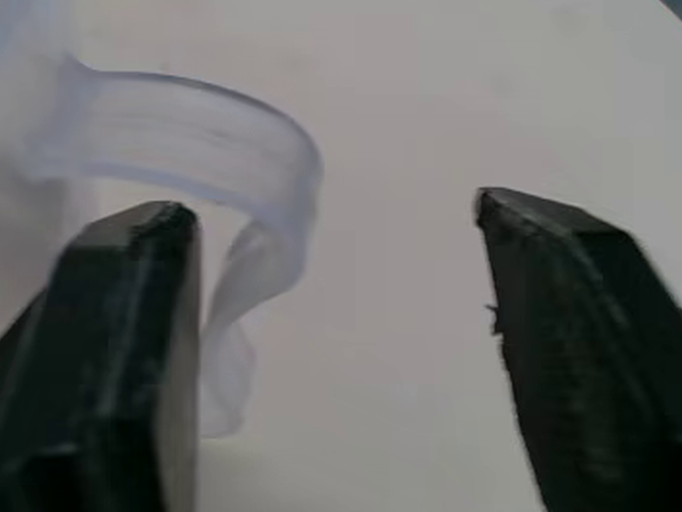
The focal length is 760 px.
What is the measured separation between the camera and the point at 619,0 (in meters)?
0.244

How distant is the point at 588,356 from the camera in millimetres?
69

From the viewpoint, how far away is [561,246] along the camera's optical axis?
0.076 m

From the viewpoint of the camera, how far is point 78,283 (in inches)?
2.67

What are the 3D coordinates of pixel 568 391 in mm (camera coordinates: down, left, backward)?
(13, -21, -72)

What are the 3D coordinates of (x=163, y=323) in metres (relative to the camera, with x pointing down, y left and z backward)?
(0.006, 0.015, -0.065)

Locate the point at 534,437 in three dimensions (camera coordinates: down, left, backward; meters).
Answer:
(0.020, -0.021, -0.085)

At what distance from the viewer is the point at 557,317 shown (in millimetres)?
75

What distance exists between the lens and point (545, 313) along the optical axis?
3.07 inches

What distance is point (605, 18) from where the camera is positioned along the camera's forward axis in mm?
237

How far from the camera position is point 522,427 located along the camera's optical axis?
88mm

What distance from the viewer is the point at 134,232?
0.076 m
